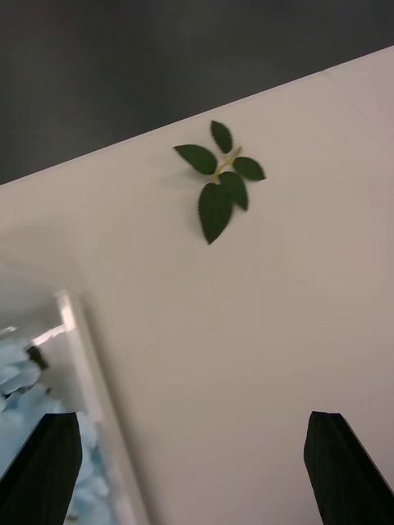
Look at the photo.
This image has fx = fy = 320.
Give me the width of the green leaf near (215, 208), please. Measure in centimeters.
4.0 cm
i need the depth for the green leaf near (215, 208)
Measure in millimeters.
388 mm
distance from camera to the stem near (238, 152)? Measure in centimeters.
42.5 cm
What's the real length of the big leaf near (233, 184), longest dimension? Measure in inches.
2.0 in
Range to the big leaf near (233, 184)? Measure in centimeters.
40.2 cm
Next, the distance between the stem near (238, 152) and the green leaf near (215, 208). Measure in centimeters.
9.5 cm
